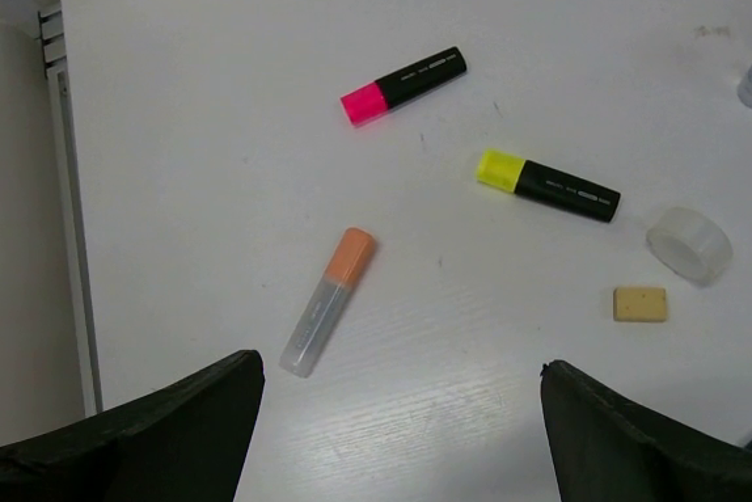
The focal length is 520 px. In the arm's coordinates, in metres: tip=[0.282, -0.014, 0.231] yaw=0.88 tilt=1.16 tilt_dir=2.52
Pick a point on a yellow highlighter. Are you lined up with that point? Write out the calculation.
Yellow highlighter: at (548, 185)
Going straight down, the gripper lands at: (460, 418)
Error right in the image ≈ 0.067 m
Error up in the image ≈ 0.163 m
Image right, in the arm's axes = (cos(yaw), sin(yaw)) = (cos(0.88), sin(0.88)) = (0.637, 0.771)
Image up, in the arm's axes = (-sin(yaw), cos(yaw)) = (-0.771, 0.637)
Move = error right × image right + error up × image up = 0.067 × (0.637, 0.771) + 0.163 × (-0.771, 0.637) = (-0.083, 0.155) m
New position = tip + move = (0.282, -0.014) + (-0.083, 0.155) = (0.199, 0.141) m
Distance to move = √((-0.083)² + 0.155²) = 0.176 m
Lined up (within 0.02 m)? 0.176 ≥ 0.02, so no
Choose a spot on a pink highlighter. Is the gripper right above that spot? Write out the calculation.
Pink highlighter: at (404, 85)
Going straight down, the gripper lands at: (460, 418)
Error right in the image ≈ -0.040 m
Error up in the image ≈ 0.260 m
Image right, in the arm's axes = (cos(yaw), sin(yaw)) = (cos(0.88), sin(0.88)) = (0.637, 0.771)
Image up, in the arm's axes = (-sin(yaw), cos(yaw)) = (-0.771, 0.637)
Move = error right × image right + error up × image up = -0.040 × (0.637, 0.771) + 0.260 × (-0.771, 0.637) = (-0.226, 0.135) m
New position = tip + move = (0.282, -0.014) + (-0.226, 0.135) = (0.056, 0.121) m
Distance to move = √((-0.226)² + 0.135²) = 0.263 m
Lined up (within 0.02 m)? 0.263 ≥ 0.02, so no
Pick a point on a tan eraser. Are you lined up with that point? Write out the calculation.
Tan eraser: at (641, 303)
Going straight down, the gripper lands at: (460, 418)
Error right in the image ≈ 0.124 m
Error up in the image ≈ 0.075 m
Image right, in the arm's axes = (cos(yaw), sin(yaw)) = (cos(0.88), sin(0.88)) = (0.637, 0.771)
Image up, in the arm's axes = (-sin(yaw), cos(yaw)) = (-0.771, 0.637)
Move = error right × image right + error up × image up = 0.124 × (0.637, 0.771) + 0.075 × (-0.771, 0.637) = (0.021, 0.143) m
New position = tip + move = (0.282, -0.014) + (0.021, 0.143) = (0.303, 0.129) m
Distance to move = √(0.021² + 0.143²) = 0.145 m
Lined up (within 0.02 m)? 0.145 ≥ 0.02, so no
